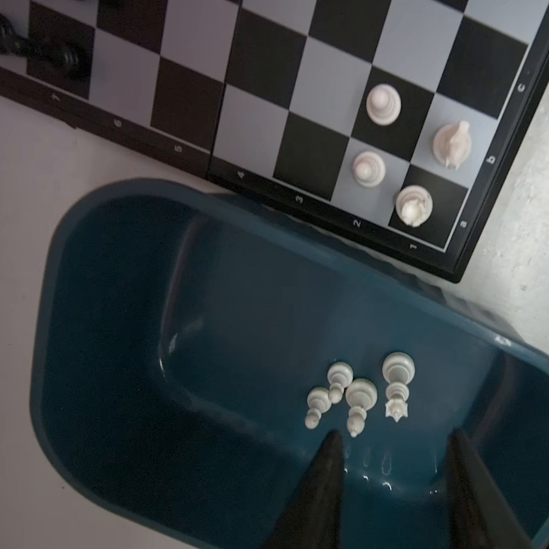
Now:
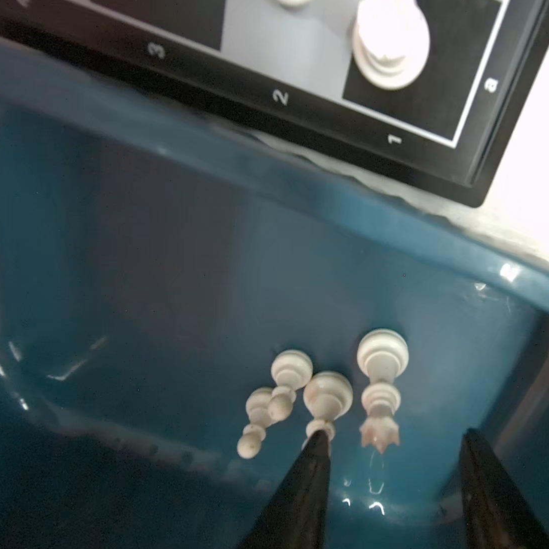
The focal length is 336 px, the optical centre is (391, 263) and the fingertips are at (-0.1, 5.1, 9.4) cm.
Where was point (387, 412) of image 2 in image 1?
[401, 398]
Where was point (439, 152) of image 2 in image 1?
[436, 254]
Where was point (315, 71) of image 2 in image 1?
[375, 213]
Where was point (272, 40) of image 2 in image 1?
[356, 198]
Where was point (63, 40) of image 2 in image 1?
[254, 191]
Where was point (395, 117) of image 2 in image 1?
[414, 236]
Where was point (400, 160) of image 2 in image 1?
[415, 257]
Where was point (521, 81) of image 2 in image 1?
[479, 222]
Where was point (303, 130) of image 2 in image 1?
[366, 239]
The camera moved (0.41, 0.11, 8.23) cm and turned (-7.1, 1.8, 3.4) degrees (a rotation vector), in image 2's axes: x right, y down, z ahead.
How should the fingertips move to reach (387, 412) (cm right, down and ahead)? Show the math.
In image 1: (401, 398)
Lens distortion: small, but non-square pixels can throw off triangulation
Depth by eye ≈ 10.4 cm
Right of the camera ≈ -0.1 cm
Down from the camera ≈ 4.3 cm
From the fingertips = (right, down, depth) - fingertips = (-0.1, 4.3, 10.4) - (-0.1, 5.1, 9.4) = (0.0, -0.8, 1.0) cm
Between the fingers? maybe
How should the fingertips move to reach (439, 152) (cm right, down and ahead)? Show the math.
In image 1: (436, 254)
Lens distortion: small, but non-square pixels can throw off triangulation
Depth by eye ≈ 9.3 cm
Right of the camera ≈ 1.4 cm
Down from the camera ≈ -2.9 cm
From the fingertips = (right, down, depth) - fingertips = (1.4, -2.9, 9.3) - (-0.1, 5.1, 9.4) = (1.5, -8.0, -0.1) cm
Between the fingers? no
